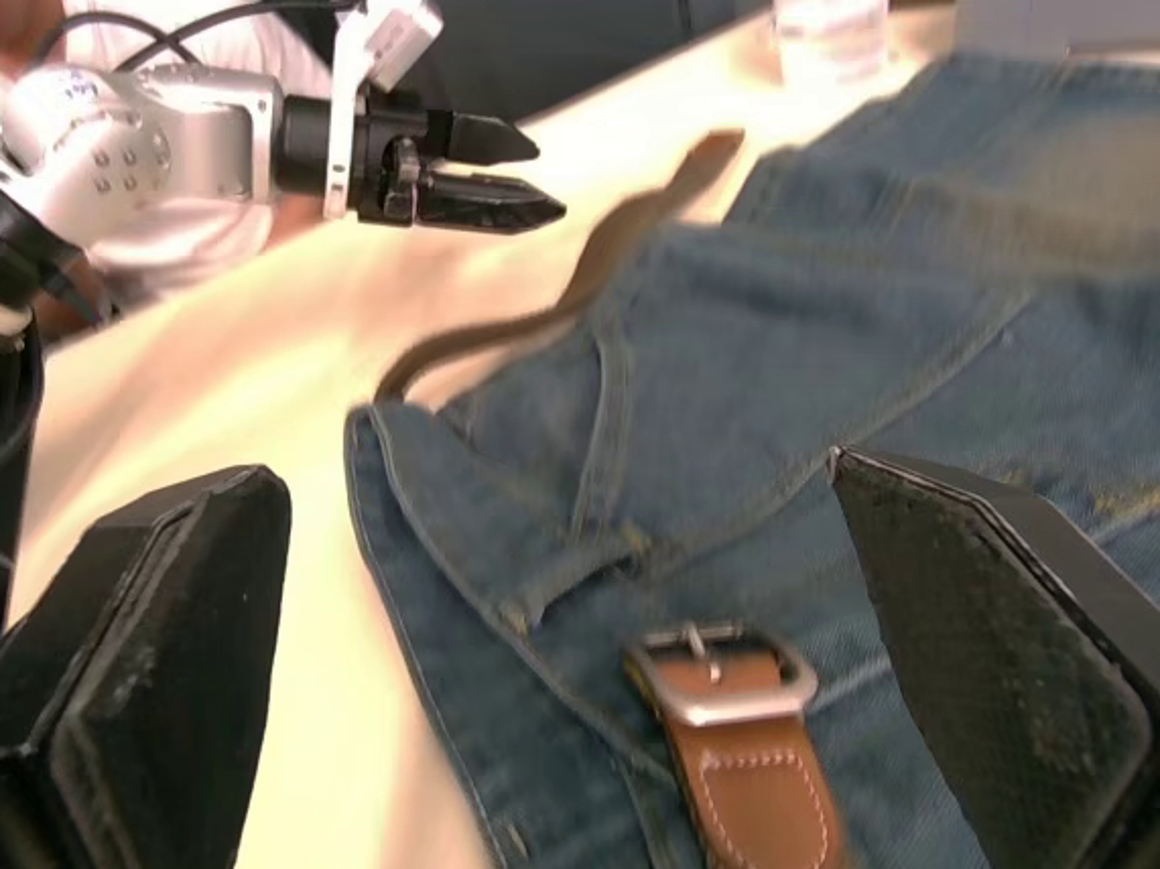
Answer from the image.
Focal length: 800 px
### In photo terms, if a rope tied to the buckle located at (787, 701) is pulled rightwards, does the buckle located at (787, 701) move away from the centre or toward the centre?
away from the centre

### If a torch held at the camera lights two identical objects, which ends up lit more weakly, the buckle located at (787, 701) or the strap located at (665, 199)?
the strap

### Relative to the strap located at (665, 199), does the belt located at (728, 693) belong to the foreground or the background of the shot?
the foreground

